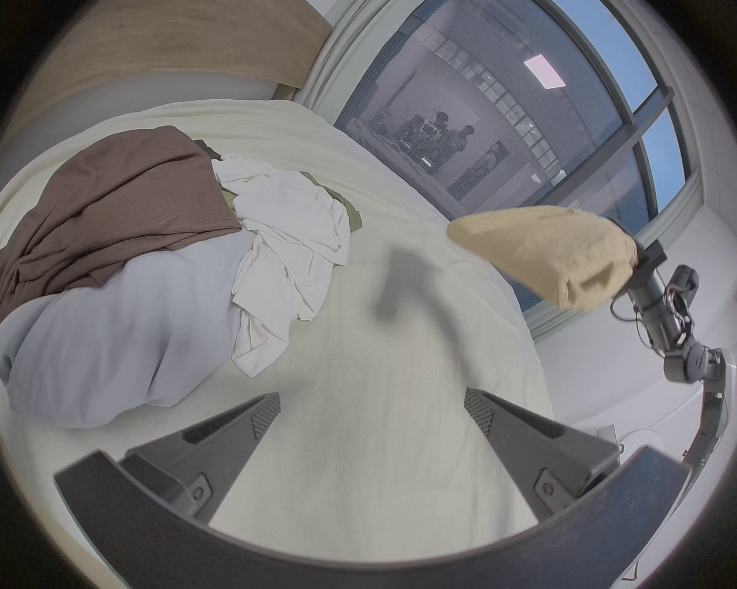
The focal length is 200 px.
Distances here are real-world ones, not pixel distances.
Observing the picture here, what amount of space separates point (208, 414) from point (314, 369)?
0.360 feet

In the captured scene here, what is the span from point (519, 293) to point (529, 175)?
0.79 m

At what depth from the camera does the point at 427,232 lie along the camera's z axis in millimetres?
612

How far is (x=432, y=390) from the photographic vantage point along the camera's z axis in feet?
0.90

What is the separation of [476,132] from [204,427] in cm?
132.4

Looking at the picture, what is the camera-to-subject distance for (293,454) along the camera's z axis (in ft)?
0.46

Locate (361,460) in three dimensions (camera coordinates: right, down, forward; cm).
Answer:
(-0.7, 17.1, 16.6)

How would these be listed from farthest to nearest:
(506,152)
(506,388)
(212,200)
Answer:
(506,152)
(506,388)
(212,200)

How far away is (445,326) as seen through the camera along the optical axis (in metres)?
0.39

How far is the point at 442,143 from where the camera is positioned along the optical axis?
87.3 centimetres

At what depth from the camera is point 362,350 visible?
24.1cm

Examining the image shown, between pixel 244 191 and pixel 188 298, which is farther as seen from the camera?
pixel 244 191

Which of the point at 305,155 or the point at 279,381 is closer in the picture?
the point at 279,381

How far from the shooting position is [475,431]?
0.919ft

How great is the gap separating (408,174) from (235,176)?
1.06 metres

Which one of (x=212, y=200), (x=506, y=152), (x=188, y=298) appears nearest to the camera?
(x=188, y=298)

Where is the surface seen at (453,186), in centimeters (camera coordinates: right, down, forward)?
(49.8, -62.9, 101.4)

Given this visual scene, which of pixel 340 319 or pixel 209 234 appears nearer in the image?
pixel 209 234

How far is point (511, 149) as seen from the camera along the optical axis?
760mm

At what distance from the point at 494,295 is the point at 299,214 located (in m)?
0.80

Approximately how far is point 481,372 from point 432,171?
1.07m

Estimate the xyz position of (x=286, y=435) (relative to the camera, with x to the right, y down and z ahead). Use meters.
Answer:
(-0.072, 0.125, 0.145)

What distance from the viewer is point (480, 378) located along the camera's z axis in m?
0.37
